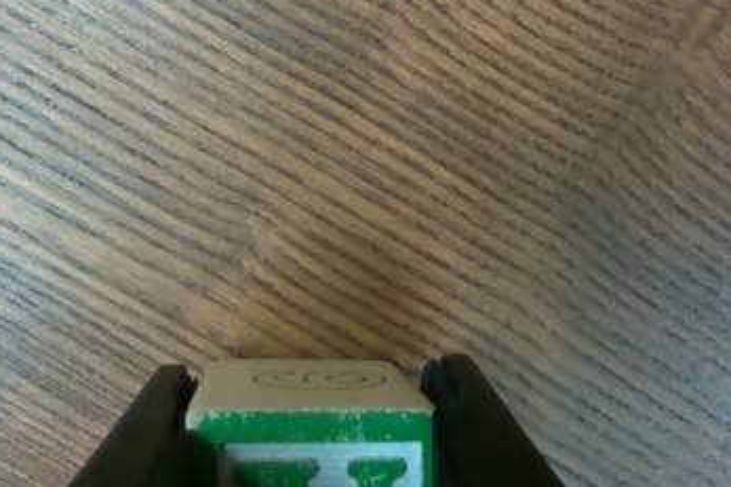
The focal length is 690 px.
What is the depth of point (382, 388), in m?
0.086
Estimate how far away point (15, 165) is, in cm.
10.5
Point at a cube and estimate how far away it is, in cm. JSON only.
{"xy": [314, 426], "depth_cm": 7.6}
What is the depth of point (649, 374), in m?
0.101
